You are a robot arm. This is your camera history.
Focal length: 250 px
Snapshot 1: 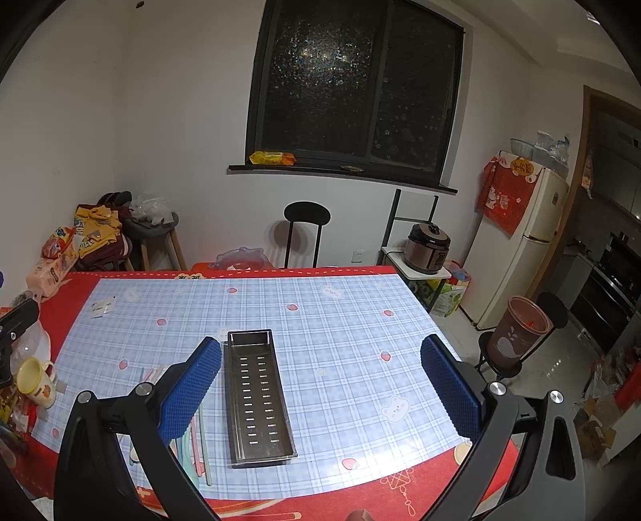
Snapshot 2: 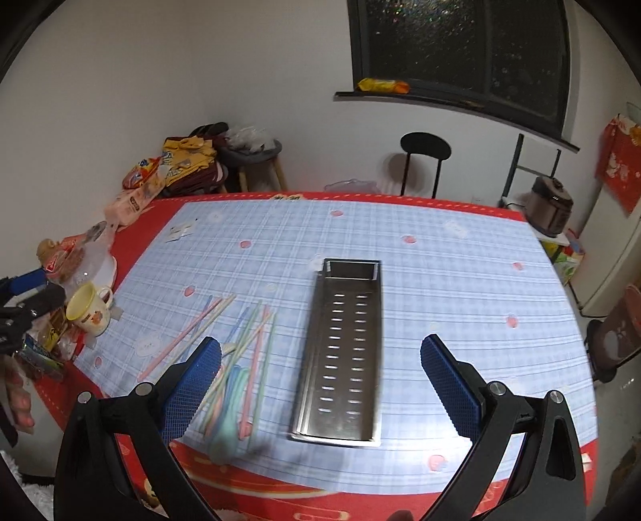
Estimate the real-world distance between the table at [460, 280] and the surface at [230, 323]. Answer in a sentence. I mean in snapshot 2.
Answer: The direct distance between the table at [460, 280] and the surface at [230, 323] works out to 42.3 cm.
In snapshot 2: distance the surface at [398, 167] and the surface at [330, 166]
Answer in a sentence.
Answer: The straight-line distance between the surface at [398, 167] and the surface at [330, 166] is 38.2 cm.
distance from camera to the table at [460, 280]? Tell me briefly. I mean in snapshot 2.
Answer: The table at [460, 280] sits 41.1 cm from the camera.
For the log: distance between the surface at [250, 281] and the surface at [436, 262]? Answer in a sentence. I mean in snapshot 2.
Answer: distance from the surface at [250, 281] to the surface at [436, 262] is roughly 36.4 cm
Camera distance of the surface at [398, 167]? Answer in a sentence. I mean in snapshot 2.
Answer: Measured from the camera, the surface at [398, 167] is 125.6 cm away.
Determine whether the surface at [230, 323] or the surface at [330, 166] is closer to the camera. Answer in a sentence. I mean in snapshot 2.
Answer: Of the surface at [230, 323] and the surface at [330, 166], the lower depth value goes to the surface at [230, 323].
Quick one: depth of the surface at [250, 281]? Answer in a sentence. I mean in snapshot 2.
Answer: Relative to the camera, the surface at [250, 281] sits at a depth of 45.4 cm.
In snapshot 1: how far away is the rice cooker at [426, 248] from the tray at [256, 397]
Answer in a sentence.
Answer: The direct distance between the tray at [256, 397] and the rice cooker at [426, 248] works out to 127.9 cm.
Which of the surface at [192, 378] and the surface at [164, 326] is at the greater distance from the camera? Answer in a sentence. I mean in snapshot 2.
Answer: Given the surface at [192, 378] and the surface at [164, 326], the farther one from the lens is the surface at [164, 326].
